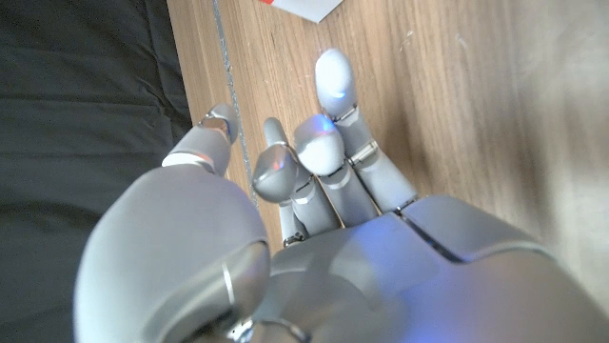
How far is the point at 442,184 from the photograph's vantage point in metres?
0.157

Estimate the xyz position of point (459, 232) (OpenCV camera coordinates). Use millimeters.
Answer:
(47, 15, 63)

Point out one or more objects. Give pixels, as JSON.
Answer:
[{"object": "red box", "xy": [303, 9]}]

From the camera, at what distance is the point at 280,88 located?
275 millimetres

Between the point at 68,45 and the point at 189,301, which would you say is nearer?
the point at 189,301

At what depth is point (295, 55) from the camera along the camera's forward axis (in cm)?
24.4

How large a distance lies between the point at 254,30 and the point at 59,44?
465mm

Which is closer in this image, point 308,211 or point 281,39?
point 308,211

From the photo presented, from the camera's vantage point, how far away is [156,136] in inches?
21.15

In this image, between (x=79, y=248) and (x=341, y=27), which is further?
(x=79, y=248)

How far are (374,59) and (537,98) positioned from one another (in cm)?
10.5

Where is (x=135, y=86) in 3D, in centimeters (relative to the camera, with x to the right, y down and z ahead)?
(-39.9, -20.3, 51.4)

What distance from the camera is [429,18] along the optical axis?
0.144 metres

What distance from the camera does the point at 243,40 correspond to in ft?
1.046

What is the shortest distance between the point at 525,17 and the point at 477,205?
0.331 feet

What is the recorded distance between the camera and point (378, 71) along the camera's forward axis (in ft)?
0.579

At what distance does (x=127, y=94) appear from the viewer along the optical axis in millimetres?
504

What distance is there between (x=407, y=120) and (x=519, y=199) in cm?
8.1
